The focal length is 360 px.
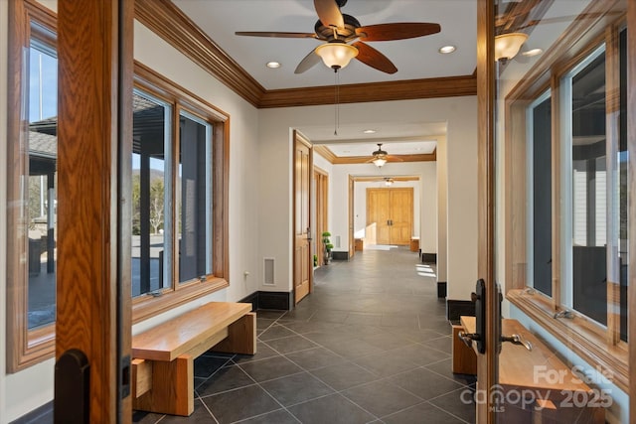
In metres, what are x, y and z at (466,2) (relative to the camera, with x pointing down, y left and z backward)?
(-1.61, -1.14, -2.77)

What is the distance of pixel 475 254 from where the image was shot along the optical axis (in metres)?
4.54

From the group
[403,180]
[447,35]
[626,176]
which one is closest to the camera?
[626,176]

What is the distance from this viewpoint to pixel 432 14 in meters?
2.96

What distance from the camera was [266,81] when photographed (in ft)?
14.9

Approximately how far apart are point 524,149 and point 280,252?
3.87 metres

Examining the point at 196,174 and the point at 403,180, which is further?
the point at 403,180

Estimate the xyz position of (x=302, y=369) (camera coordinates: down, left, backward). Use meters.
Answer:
(1.34, 0.13, -3.06)

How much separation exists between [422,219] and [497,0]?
937cm

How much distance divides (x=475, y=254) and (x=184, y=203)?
11.5 feet

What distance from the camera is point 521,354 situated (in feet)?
4.35

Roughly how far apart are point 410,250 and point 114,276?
503 inches

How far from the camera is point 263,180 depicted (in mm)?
5035

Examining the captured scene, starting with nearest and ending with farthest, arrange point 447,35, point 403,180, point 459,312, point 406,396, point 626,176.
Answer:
point 626,176, point 406,396, point 447,35, point 459,312, point 403,180

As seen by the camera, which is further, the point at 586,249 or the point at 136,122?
the point at 136,122

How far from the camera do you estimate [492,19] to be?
1122 millimetres

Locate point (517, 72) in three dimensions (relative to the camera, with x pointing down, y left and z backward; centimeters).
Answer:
(-52, -75, -135)

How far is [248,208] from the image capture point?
4.75 metres

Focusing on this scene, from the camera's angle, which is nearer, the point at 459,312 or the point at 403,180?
the point at 459,312

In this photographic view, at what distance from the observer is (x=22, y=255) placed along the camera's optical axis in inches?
50.2

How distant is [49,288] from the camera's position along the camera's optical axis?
1.02 metres

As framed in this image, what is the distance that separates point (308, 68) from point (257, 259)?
273cm

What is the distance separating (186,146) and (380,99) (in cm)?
251
